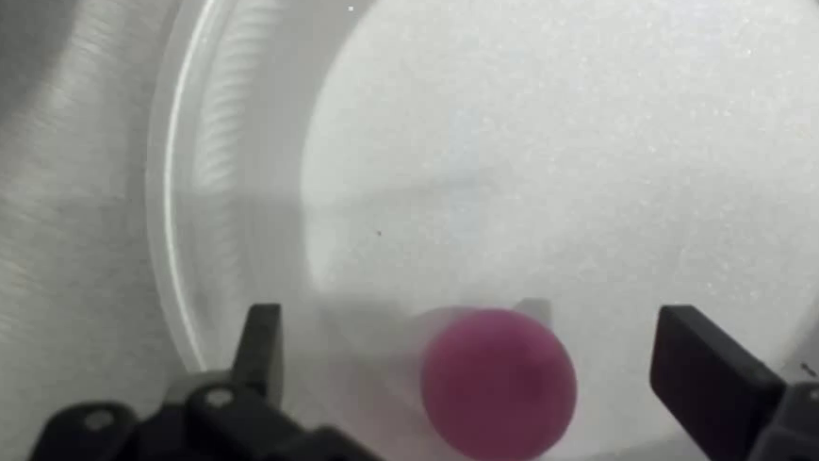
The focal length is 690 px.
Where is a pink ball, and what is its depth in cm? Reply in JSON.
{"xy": [499, 388], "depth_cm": 19.0}
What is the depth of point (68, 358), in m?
0.210
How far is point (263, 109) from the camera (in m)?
0.179
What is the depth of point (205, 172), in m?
0.175
